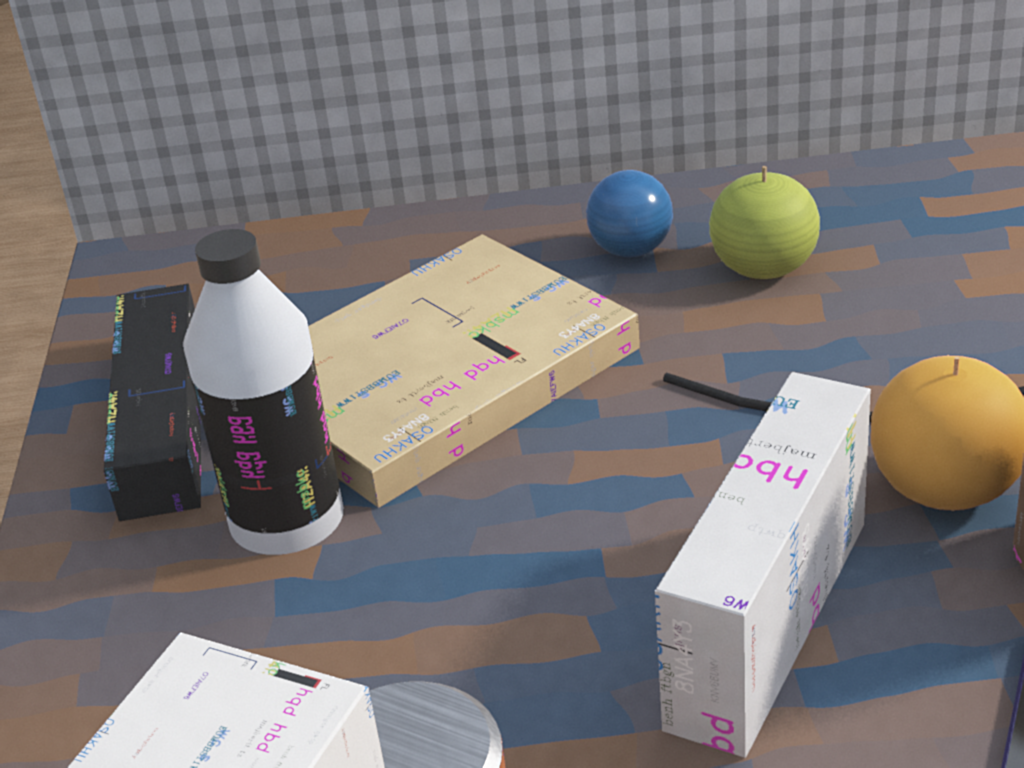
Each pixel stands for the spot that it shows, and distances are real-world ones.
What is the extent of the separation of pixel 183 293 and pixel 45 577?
223mm

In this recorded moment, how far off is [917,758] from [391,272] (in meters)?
0.512

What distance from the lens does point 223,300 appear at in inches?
31.42

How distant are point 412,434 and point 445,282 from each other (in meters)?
0.155

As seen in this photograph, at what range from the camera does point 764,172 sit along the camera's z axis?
39.97 inches

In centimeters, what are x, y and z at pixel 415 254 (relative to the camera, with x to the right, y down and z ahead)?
(-6.5, -8.8, 111.1)

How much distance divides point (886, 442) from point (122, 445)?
0.411 meters

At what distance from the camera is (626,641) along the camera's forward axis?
0.798 metres

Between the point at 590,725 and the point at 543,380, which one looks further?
the point at 543,380

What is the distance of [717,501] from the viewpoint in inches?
29.14

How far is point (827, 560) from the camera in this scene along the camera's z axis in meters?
0.793

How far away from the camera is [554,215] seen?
1.136 meters

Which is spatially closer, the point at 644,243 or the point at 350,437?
the point at 350,437

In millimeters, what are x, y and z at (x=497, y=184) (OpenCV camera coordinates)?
(-11, -148, 1212)

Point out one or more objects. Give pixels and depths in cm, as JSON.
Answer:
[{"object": "bottle", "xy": [260, 402], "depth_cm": 81.5}]

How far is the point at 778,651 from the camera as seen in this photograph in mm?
745

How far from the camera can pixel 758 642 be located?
27.95 inches
